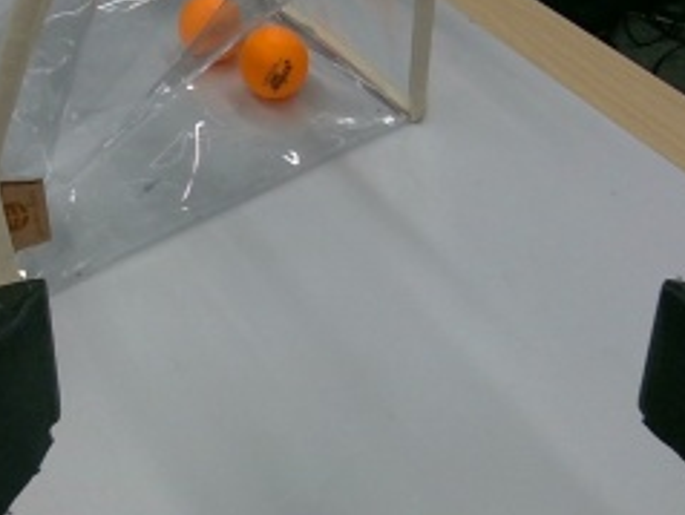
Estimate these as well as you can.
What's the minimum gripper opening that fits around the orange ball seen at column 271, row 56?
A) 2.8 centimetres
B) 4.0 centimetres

B)

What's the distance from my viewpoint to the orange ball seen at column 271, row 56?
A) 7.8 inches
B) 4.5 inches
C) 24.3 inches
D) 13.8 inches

D)

